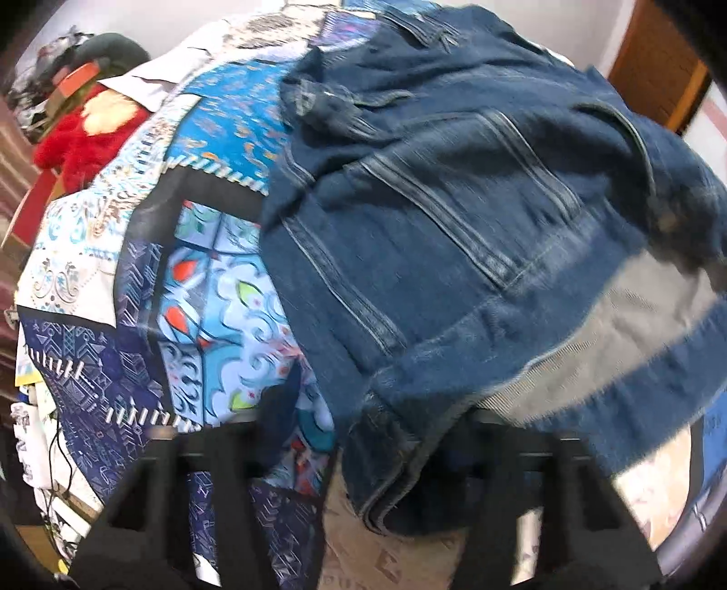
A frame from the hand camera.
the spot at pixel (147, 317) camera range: 14.3 cm
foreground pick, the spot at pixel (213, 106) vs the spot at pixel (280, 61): the spot at pixel (213, 106)
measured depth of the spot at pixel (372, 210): 16.6 cm
